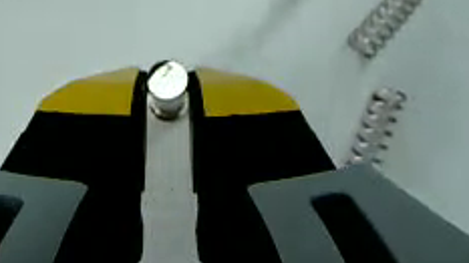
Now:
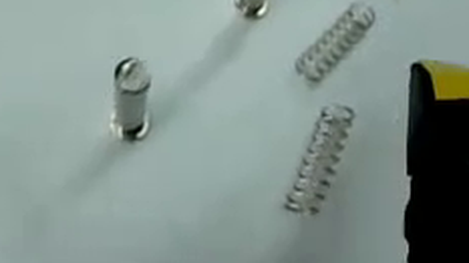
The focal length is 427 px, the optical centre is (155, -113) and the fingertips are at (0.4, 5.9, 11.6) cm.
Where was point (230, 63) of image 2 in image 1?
[279, 36]
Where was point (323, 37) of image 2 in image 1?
[377, 8]
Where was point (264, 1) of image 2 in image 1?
out of view
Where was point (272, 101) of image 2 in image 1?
[324, 81]
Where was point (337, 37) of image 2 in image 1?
[392, 8]
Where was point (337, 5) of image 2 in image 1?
out of view
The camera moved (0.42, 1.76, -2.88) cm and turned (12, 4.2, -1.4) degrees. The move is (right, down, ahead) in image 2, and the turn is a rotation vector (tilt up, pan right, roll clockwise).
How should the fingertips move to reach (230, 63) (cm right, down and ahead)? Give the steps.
Same point in image 1: (279, 36)
Lens distortion: large, but it mostly cancels out here
Without the rotation = (279, 36) rotated by (-12, -4.2, 1.4) degrees = (251, 145)
Disparity in y = 145 - 63 = 82 px
Pixels from centre = 145 - (-113) = 258 px
Depth = (focal length * move down - pixels from centre * move ahead) / disparity = (427 * 1.76 - 258 * (-2.88)) / 82 = (751.52 - (-743.04)) / 82 = 1494.56 / 82 = 18.2 cm
Right of the camera ≈ 3.5 cm
Down from the camera ≈ 8.2 cm
From the fingertips = (right, down, depth) - fingertips = (3.5, 8.2, 18.2) - (0.4, 5.9, 11.6) = (3.1, 2.3, 6.6) cm
Is that point where the fingertips would close? no
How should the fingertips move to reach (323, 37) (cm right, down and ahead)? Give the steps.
Same point in image 1: (377, 8)
Lens distortion: large, but it mostly cancels out here
Without the rotation = (377, 8) rotated by (-12, -4.2, 1.4) degrees = (351, 111)
Disparity in y = 111 - 37 = 74 px
Pixels from centre = 111 - (-113) = 224 px
Depth = (focal length * move down - pixels from centre * move ahead) / disparity = (427 * 1.76 - 224 * (-2.88)) / 74 = (751.52 - (-645.12)) / 74 = 1396.64 / 74 = 18.9 cm
Right of the camera ≈ 8.2 cm
Down from the camera ≈ 7.4 cm
From the fingertips = (right, down, depth) - fingertips = (8.2, 7.4, 18.9) - (0.4, 5.9, 11.6) = (7.8, 1.5, 7.3) cm
Is that point where the fingertips would close? no
